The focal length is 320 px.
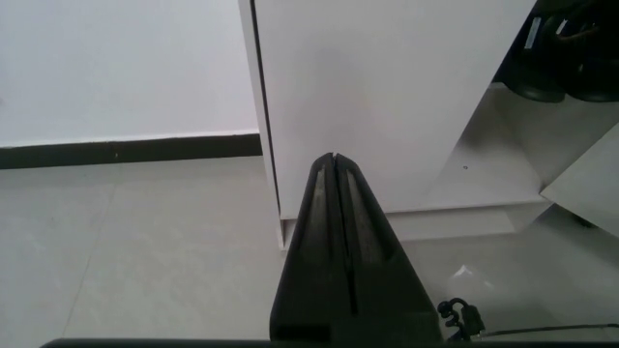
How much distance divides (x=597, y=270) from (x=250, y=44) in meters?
0.852

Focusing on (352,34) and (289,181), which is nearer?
(352,34)

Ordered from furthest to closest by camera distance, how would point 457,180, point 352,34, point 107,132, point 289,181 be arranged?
1. point 107,132
2. point 457,180
3. point 289,181
4. point 352,34

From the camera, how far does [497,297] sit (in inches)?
25.15

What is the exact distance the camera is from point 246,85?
0.658 m

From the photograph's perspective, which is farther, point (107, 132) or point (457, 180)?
point (107, 132)

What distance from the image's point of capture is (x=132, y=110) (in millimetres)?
693

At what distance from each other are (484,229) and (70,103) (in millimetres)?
959

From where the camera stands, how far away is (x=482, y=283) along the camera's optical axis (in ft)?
2.150

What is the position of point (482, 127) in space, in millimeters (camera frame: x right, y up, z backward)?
(389, 114, -683)

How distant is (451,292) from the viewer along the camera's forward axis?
64.4 centimetres

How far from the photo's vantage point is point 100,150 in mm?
756

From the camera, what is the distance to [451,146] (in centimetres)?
44.4

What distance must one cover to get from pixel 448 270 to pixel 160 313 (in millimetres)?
594

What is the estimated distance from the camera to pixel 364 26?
299 millimetres

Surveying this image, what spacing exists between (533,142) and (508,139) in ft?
0.157

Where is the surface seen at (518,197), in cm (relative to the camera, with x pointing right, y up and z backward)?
(40.5, -3.6, -58.7)
